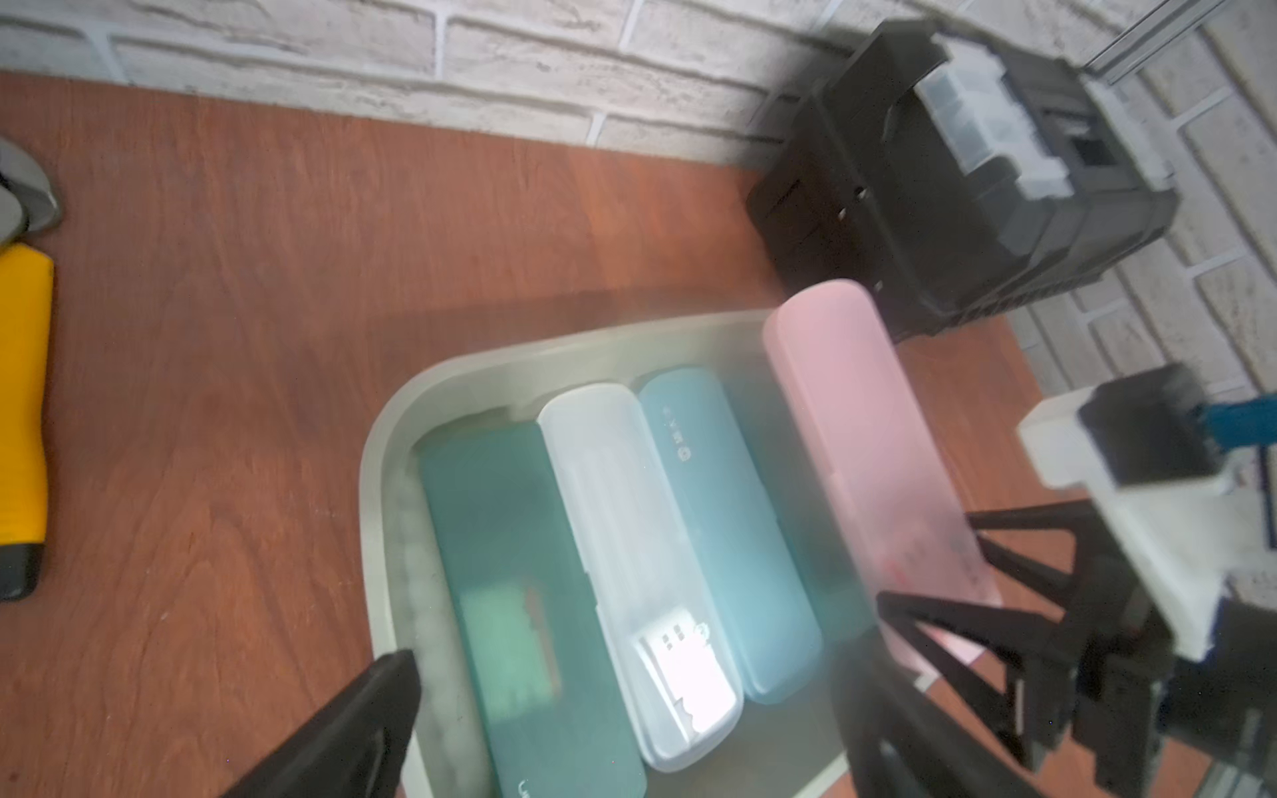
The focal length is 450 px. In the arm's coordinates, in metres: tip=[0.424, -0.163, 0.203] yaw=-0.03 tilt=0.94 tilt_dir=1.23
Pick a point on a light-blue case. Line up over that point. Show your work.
Light-blue case: pixel (729, 517)
Going straight down, the gripper lands at: (511, 632)
Gap right in the picture ~ 0.145 m
Gap up in the picture ~ 0.066 m
Picture right, in the arm's axes = (cos(yaw), sin(yaw)) = (cos(-0.03), sin(-0.03)) = (1.000, -0.030)
Picture up, in the arm's axes = (-sin(yaw), cos(yaw)) = (0.030, 1.000)
Move = gap right * picture right + gap up * picture up = 0.145 * (1.000, -0.030) + 0.066 * (0.030, 1.000) = (0.147, 0.062) m
Goal = tip + move = (0.424, -0.163) + (0.147, 0.062) = (0.571, -0.101) m
Distance to move = sqrt(0.147**2 + 0.062**2) = 0.160 m
Lined up before moving (within 0.02 m)? 0.160 >= 0.02, so no
